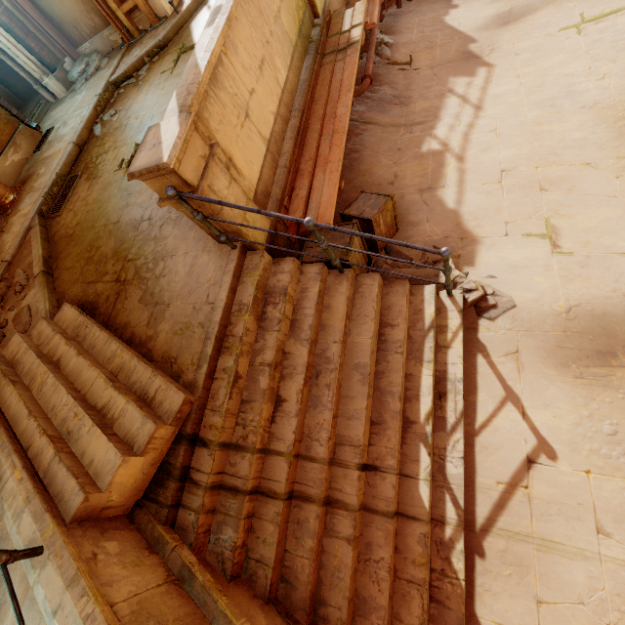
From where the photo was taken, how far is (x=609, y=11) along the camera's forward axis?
6043 mm

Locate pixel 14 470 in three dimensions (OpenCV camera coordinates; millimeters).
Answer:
(-2515, 1330, 2635)

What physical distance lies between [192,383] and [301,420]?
115 cm

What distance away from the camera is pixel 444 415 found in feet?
11.0

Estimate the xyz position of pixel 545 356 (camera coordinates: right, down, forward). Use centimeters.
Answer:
(253, 48, 340)

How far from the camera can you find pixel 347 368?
3410 millimetres

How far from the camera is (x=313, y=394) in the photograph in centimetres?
329

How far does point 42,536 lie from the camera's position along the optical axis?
2.22 m

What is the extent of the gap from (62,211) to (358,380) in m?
6.60

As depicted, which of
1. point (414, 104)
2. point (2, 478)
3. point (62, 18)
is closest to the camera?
point (2, 478)

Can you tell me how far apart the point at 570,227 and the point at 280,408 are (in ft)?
14.5

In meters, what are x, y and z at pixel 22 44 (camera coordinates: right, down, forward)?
(-7.23, -6.69, 7.80)

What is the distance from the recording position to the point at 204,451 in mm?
2922

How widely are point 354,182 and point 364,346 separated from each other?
3557mm

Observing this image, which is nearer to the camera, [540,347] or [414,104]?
[540,347]

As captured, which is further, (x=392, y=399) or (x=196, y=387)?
(x=392, y=399)

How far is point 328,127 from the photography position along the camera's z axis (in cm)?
461

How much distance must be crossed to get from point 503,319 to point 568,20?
24.5 ft

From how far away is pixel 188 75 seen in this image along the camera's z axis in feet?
10.1

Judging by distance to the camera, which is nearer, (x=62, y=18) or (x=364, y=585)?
(x=364, y=585)

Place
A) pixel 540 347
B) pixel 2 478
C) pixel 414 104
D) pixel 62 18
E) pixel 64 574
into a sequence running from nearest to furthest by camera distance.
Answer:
pixel 64 574 → pixel 2 478 → pixel 540 347 → pixel 414 104 → pixel 62 18

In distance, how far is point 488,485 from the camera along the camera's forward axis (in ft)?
10.1

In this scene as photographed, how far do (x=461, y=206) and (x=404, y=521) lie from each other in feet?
13.9
